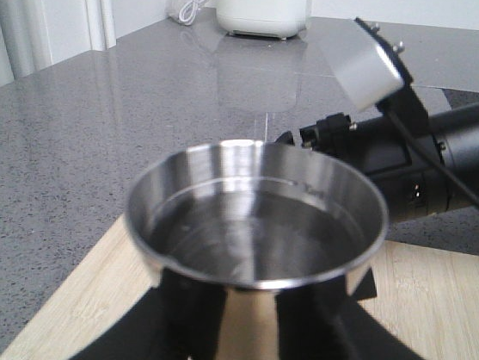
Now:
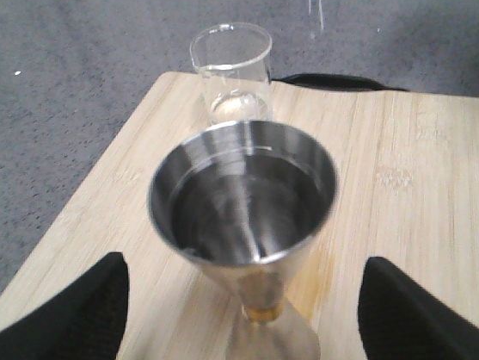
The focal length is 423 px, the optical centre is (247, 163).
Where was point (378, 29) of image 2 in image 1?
hidden
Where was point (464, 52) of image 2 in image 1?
hidden
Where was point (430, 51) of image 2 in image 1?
hidden
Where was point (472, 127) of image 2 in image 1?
[447, 279]
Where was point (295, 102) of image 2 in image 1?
hidden
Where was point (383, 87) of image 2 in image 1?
hidden
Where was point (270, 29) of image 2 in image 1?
hidden
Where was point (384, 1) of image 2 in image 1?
hidden
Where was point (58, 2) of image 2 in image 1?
[28, 119]
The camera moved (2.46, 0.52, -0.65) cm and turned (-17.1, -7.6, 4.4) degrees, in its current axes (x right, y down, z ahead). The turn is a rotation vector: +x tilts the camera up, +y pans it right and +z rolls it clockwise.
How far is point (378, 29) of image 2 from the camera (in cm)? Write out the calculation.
Match in image 1: hidden, so can't triangulate
Depth ≈ 39.5 cm
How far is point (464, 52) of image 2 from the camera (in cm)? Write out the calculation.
Match in image 1: hidden, so can't triangulate
Depth ≈ 35.7 cm
